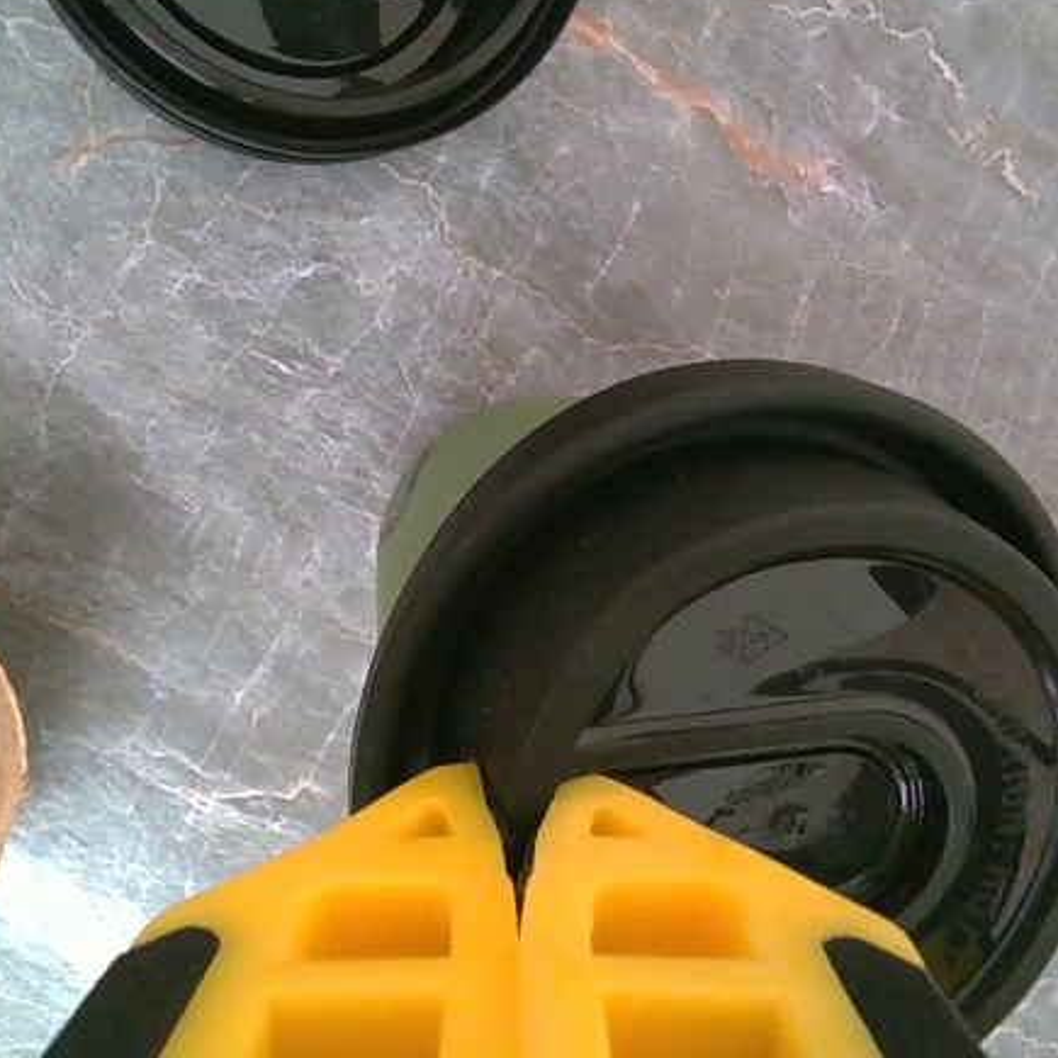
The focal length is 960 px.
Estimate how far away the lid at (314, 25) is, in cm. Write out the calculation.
Actual size ≈ 7.4 cm
Edges: (69, 25), (563, 25)
Apparent size = 563 - 69 = 494 px
Depth = focal length · actual size / apparent size = 960 · 7.4 / 494 = 14.4 cm
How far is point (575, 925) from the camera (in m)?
0.066
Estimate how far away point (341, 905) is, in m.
0.072
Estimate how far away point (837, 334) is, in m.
0.219
